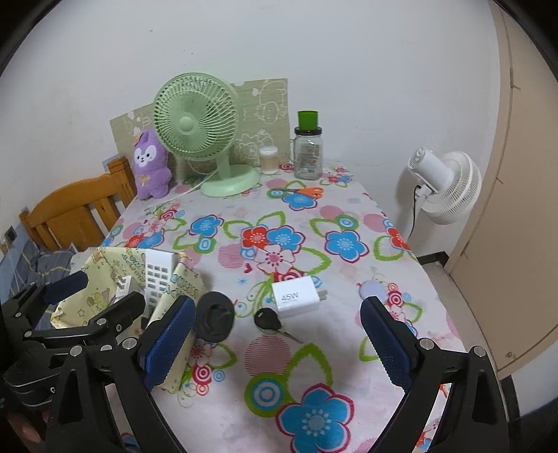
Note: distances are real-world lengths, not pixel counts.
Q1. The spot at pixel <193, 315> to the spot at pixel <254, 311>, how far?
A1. 0.188 metres

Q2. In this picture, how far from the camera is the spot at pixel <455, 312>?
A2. 0.881 metres

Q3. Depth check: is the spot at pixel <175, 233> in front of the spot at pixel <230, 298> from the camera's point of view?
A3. No

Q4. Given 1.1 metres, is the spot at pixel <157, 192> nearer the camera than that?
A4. Yes

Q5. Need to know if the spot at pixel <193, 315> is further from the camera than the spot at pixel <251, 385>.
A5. No

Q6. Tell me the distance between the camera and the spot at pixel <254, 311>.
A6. 0.285 metres

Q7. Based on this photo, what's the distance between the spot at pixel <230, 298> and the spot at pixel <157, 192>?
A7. 0.447 metres

